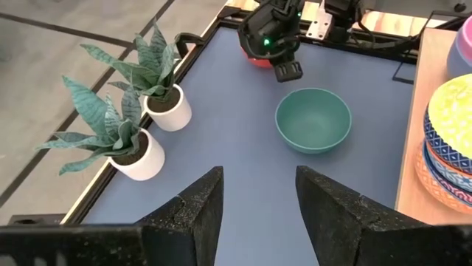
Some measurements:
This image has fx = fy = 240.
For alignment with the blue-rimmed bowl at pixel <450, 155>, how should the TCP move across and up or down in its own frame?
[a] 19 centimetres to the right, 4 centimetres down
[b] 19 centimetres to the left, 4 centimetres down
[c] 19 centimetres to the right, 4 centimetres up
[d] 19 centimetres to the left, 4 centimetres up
a

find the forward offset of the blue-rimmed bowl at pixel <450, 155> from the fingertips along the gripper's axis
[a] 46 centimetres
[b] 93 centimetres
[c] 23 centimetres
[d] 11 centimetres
d

